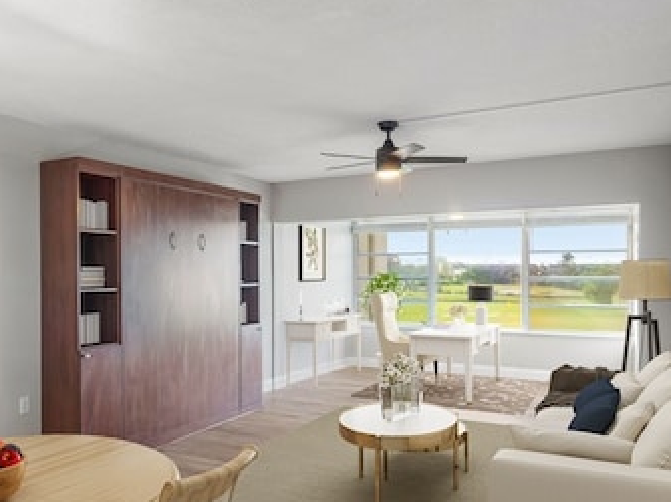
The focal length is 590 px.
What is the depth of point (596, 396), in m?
3.594
